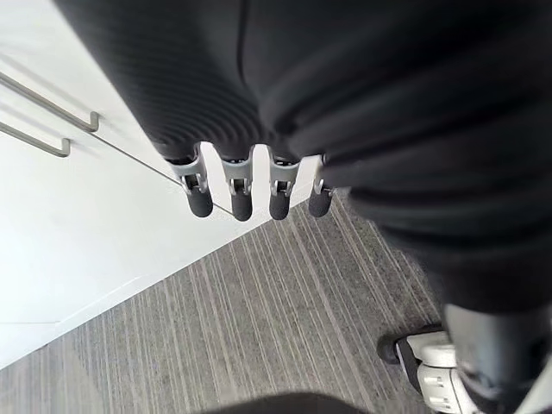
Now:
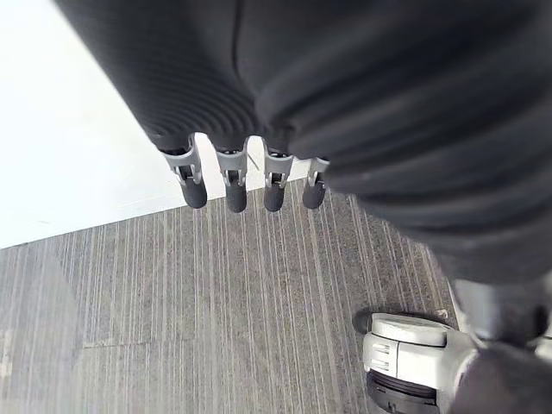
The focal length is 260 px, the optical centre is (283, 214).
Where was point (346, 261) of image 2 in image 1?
[350, 284]
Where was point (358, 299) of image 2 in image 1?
[375, 322]
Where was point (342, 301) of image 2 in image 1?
[359, 328]
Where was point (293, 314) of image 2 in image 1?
[312, 355]
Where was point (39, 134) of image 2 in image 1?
[20, 245]
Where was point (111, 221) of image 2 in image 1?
[117, 303]
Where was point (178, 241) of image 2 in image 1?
[182, 306]
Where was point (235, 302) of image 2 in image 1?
[250, 357]
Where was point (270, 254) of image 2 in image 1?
[273, 296]
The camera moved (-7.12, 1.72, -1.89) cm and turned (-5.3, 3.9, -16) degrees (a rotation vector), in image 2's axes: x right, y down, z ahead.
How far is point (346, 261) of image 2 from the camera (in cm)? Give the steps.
Match in image 1: (350, 284)
Lens distortion: small
Corrected for the turn = (350, 284) rotated by (5.3, -3.9, 16) degrees = (313, 271)
Shift in x = 313 - 346 = -33 px
Pixels from centre = 313 - 283 = 30 px
Depth = (focal length · move right - pixels from centre · move ahead) / shift = (260 · (-7.12) - 30 · (-1.89)) / (-33) = (-1851.2 - (-56.7)) / (-33) = -1794.5 / (-33) = 54.4 cm
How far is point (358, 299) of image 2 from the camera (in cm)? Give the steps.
Match in image 1: (375, 322)
Lens distortion: small
Corrected for the turn = (375, 322) rotated by (5.3, -3.9, 16) degrees = (325, 311)
Shift in x = 325 - 358 = -33 px
Pixels from centre = 325 - 283 = 42 px
Depth = (focal length · move right - pixels from centre · move ahead) / shift = (260 · (-7.12) - 42 · (-1.89)) / (-33) = (-1851.2 - (-79.38)) / (-33) = -1771.82 / (-33) = 53.7 cm
